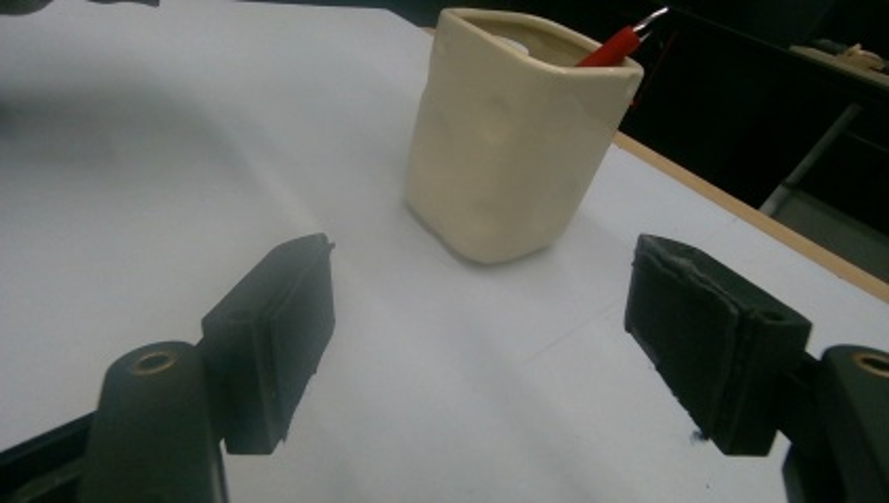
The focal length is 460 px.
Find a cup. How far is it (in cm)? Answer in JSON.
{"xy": [521, 114], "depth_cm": 18.6}
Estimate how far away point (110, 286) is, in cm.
18.0
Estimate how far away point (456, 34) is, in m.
0.198
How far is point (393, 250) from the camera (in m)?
0.239
